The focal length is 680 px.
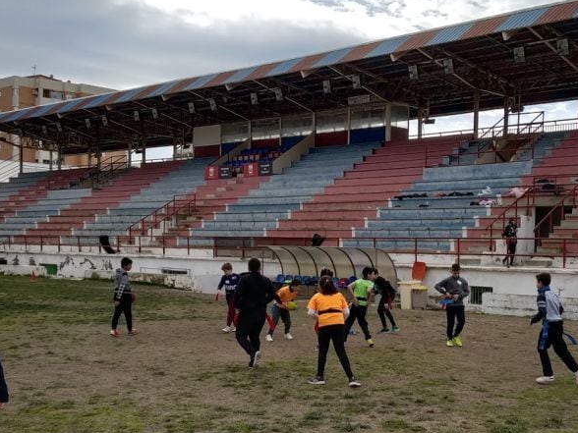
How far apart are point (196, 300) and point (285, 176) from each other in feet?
54.2

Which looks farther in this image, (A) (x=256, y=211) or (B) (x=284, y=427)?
(A) (x=256, y=211)

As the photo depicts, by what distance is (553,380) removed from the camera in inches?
408

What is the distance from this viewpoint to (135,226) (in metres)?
38.2

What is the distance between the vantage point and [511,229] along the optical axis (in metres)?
22.5

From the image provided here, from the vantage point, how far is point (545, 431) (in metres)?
7.54

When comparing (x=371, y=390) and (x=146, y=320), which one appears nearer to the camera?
(x=371, y=390)

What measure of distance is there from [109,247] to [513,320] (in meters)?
21.5

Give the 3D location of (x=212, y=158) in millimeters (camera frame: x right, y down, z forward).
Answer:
(-5036, -3829, 46737)

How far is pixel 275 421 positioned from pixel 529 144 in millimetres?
26334

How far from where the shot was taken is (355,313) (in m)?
14.5

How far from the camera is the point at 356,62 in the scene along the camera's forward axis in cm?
3321

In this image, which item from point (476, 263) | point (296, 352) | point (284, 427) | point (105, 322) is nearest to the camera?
point (284, 427)

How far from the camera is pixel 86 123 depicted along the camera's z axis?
5073cm

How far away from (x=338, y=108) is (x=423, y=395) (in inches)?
1299

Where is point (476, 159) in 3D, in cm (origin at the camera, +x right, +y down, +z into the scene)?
(880, -267, 3181)

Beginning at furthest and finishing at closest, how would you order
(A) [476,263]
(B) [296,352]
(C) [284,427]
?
(A) [476,263], (B) [296,352], (C) [284,427]

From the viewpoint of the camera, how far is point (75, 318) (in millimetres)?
18275

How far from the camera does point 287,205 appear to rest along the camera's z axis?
3408 centimetres

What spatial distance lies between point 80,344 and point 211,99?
97.4 feet

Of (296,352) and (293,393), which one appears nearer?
(293,393)

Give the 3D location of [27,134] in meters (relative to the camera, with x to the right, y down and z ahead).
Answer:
(-20.39, -6.36, 55.88)

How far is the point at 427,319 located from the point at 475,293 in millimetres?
2675
